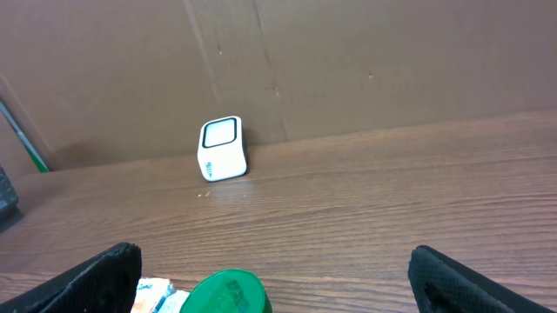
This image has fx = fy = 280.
In the pointing direction, the distance still to close between the jaws and the green-lidded jar at 229,292 is 2.8 in.
Measured left/right from the fingertips, the green-lidded jar at 229,292 sits 1.3 in left.
Seen from the wrist camera, the green-lidded jar at 229,292 sits off the gripper axis vertically, at 4.0 in down.
